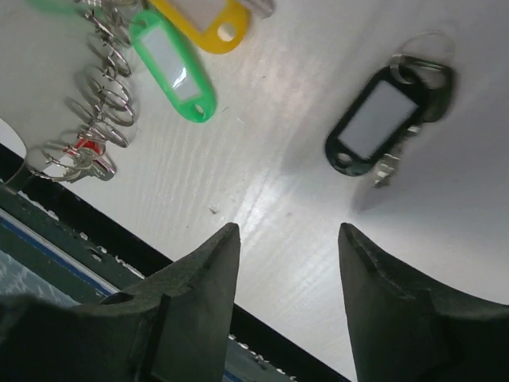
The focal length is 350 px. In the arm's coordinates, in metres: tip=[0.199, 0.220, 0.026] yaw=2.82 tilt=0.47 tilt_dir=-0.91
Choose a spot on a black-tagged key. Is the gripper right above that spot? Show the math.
Black-tagged key: pixel (375, 125)
Going straight down, the gripper lands at: (303, 204)
Gap right in the picture ≈ 0.028 m
Gap up in the picture ≈ 0.047 m
Picture right, in the arm's axes = (cos(yaw), sin(yaw)) = (cos(2.82), sin(2.82)) = (-0.949, 0.316)
Picture up, in the arm's axes = (-sin(yaw), cos(yaw)) = (-0.316, -0.949)
Move = gap right × picture right + gap up × picture up = 0.028 × (-0.949, 0.316) + 0.047 × (-0.316, -0.949) = (-0.041, -0.036) m
Target = tip + move = (0.199, 0.220) + (-0.041, -0.036) = (0.158, 0.184) m
Length of the move = √((-0.041)² + (-0.036)²) = 0.055 m
Lined up (within 0.02 m)? 0.055 ≥ 0.02, so no
